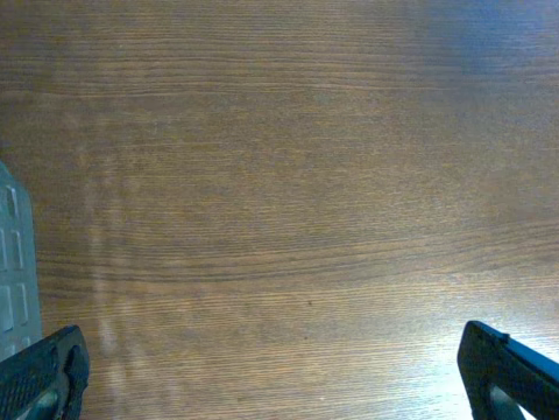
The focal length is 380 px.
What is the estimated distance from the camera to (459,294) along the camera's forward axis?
33.7cm

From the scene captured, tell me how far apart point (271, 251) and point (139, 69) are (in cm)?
19.8

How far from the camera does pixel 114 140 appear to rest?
0.32 meters

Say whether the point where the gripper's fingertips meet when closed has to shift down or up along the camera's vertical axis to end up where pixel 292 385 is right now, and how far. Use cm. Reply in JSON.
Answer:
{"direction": "down", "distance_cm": 11.2}

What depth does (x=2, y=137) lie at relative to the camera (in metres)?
0.31

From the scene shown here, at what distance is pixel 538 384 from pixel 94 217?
1.047 feet

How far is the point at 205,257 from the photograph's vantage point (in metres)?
0.32

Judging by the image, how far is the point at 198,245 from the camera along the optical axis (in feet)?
1.05

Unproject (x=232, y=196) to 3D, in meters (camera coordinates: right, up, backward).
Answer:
(-0.041, 0.012, -0.327)

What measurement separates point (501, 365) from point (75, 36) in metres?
0.39

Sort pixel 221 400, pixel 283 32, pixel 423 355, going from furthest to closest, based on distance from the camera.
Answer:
1. pixel 283 32
2. pixel 423 355
3. pixel 221 400

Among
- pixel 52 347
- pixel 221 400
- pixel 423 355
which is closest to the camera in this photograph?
pixel 52 347

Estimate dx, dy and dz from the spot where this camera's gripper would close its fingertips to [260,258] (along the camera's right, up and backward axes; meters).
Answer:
(-0.015, -0.007, -0.228)

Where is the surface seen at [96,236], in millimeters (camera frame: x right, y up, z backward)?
(-153, -22, -312)

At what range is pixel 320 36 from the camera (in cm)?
35.2

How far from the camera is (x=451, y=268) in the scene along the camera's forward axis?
339mm

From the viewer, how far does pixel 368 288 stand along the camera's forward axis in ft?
1.08

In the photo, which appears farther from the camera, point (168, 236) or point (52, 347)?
point (168, 236)

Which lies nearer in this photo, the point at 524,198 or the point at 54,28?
the point at 54,28

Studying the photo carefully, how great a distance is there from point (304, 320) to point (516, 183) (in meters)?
0.24

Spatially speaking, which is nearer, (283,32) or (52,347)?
(52,347)

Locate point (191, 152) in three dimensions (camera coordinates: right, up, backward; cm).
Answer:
(-7.6, 5.0, -32.8)

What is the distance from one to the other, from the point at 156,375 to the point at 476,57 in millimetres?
409

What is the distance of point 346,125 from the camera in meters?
0.34

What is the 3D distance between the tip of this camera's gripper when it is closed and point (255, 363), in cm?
23.8

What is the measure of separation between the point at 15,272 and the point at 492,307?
1.283ft

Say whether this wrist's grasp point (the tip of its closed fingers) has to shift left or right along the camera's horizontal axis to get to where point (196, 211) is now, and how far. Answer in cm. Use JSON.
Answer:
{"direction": "left", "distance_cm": 6.9}
